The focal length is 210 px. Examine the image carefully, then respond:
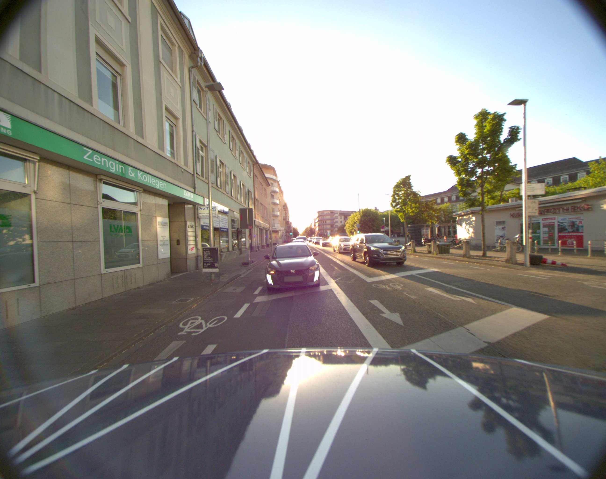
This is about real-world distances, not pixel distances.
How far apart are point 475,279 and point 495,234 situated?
60.5 ft

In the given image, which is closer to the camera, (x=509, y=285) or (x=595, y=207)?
(x=509, y=285)

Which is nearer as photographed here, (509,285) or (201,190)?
(509,285)

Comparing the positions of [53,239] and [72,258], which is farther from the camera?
[72,258]

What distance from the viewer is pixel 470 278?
7.56 m

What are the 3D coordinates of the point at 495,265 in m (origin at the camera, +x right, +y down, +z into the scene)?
(9.22, 1.12, 10.23)

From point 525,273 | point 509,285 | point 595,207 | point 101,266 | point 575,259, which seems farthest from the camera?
point 595,207

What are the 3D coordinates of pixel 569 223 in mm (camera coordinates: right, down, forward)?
(19375, -1316, 15535)

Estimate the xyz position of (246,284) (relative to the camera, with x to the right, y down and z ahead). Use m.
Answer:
(-2.24, 1.65, 8.30)

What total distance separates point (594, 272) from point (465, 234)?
755 inches

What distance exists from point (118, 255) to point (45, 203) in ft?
8.18

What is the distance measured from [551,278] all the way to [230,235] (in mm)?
17075

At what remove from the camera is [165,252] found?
8.29 meters

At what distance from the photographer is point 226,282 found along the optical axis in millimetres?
8174

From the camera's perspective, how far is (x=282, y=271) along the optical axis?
618cm

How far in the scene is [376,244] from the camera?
443 inches

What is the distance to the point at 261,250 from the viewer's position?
2808 centimetres

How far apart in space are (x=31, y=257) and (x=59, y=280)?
0.73 m

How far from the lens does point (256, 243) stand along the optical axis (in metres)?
25.8

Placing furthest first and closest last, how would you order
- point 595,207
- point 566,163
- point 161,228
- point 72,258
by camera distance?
1. point 566,163
2. point 595,207
3. point 161,228
4. point 72,258

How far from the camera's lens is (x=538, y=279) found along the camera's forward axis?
7.20 m

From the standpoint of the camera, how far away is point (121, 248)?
21.1ft

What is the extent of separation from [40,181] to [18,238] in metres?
1.21
